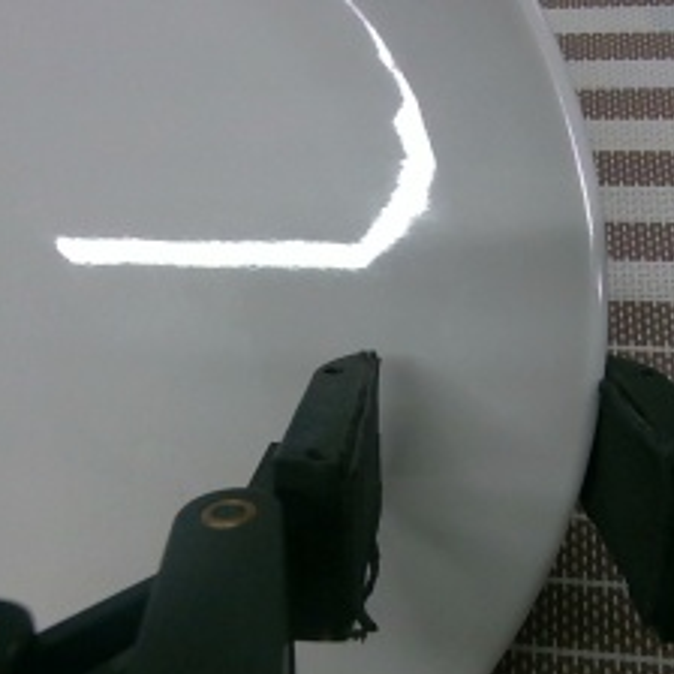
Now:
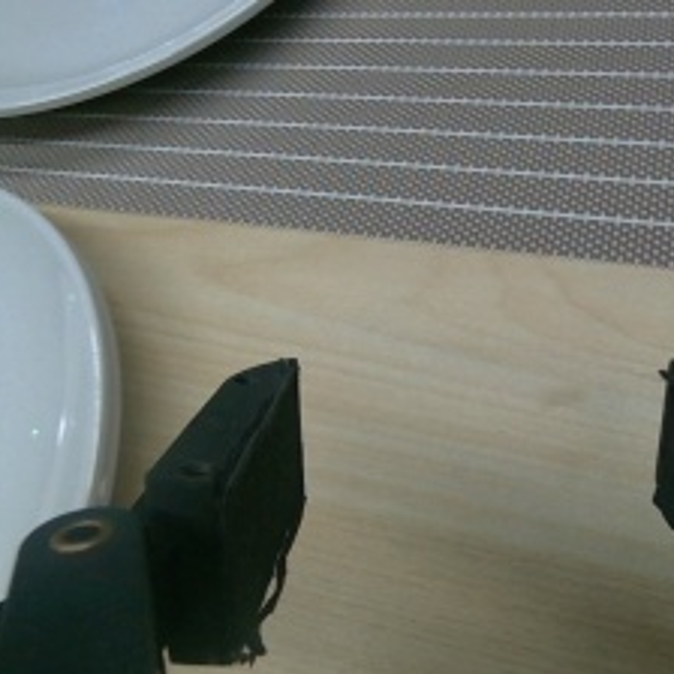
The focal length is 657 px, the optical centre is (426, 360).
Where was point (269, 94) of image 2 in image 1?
out of view
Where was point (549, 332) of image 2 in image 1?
out of view
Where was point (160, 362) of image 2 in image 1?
out of view
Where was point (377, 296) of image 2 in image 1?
out of view
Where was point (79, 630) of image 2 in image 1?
on the gripper
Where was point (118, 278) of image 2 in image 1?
out of view
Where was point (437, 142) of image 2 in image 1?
out of view
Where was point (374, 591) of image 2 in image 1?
out of view
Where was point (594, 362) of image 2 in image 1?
out of view
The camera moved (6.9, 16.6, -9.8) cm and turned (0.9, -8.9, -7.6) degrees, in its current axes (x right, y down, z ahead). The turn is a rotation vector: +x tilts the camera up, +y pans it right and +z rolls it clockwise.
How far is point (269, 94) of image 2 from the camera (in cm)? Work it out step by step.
Match in image 1: out of view, so can't triangulate
Estimated depth: about 20.8 cm
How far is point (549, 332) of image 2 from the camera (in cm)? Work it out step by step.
Match in image 1: out of view, so can't triangulate
Estimated depth: about 15.0 cm
